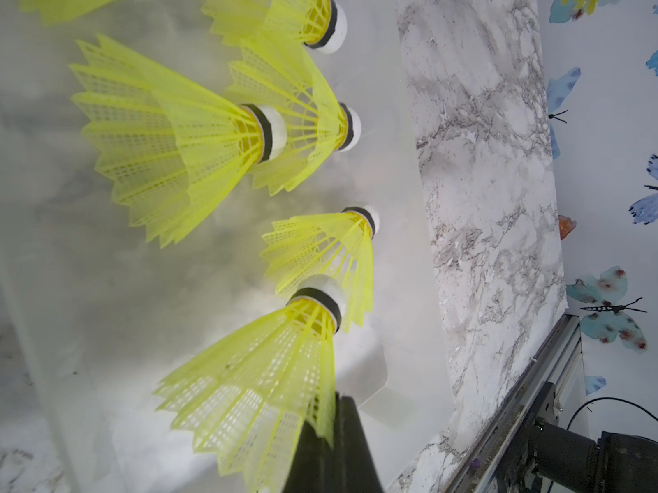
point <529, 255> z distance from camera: 41.7 cm
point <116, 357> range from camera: 11.7 cm
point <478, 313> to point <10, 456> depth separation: 21.9 cm
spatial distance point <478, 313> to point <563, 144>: 42.0 cm
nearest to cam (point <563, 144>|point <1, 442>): point <1, 442>
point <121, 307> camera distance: 11.9 cm
